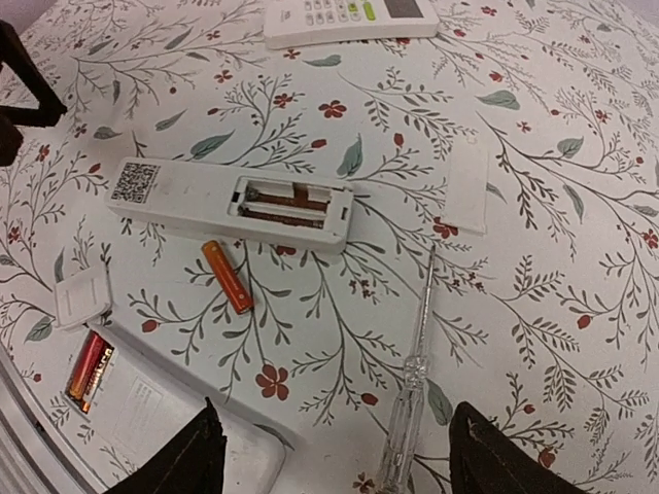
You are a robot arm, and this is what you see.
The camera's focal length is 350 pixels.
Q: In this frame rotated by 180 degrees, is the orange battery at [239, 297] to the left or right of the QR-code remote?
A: left
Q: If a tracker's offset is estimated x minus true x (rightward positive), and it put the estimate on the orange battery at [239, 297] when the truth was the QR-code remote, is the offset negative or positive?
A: positive
